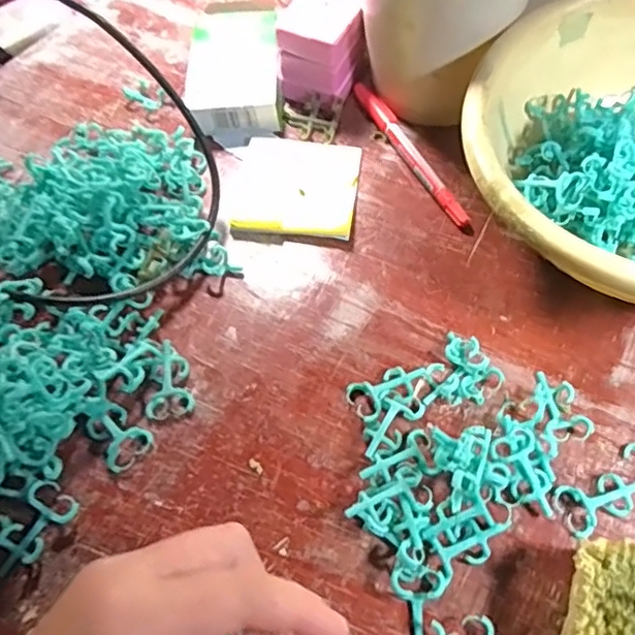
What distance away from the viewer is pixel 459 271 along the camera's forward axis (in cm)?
35.6

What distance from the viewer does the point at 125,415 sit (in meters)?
0.323

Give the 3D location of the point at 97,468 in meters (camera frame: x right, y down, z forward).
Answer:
(-0.106, 0.073, 0.313)

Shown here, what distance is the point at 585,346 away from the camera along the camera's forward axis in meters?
0.324

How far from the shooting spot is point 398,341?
0.335 m

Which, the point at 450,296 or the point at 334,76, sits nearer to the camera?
the point at 450,296

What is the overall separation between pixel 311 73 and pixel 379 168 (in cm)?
7.9

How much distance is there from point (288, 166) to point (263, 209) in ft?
0.137

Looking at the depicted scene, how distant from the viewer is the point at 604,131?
33.1 centimetres

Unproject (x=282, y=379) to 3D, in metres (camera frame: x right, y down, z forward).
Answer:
(-0.018, 0.033, 0.330)

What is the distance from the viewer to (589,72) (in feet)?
1.257

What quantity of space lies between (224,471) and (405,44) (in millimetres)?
271

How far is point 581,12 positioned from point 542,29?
0.102ft

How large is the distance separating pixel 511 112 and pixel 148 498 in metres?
0.301

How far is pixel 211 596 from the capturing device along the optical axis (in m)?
0.211

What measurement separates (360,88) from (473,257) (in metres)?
0.159

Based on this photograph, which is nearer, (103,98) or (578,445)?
(578,445)

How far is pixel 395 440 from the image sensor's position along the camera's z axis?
0.304 m

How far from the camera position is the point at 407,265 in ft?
1.181

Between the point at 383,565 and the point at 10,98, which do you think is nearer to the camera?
the point at 383,565

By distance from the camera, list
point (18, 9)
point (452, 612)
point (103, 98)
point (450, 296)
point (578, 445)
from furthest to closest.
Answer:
1. point (18, 9)
2. point (103, 98)
3. point (450, 296)
4. point (578, 445)
5. point (452, 612)

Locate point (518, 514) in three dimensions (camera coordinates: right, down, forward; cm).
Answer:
(9.6, 9.3, 28.4)

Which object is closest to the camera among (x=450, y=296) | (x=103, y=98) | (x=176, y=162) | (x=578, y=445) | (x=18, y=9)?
(x=578, y=445)
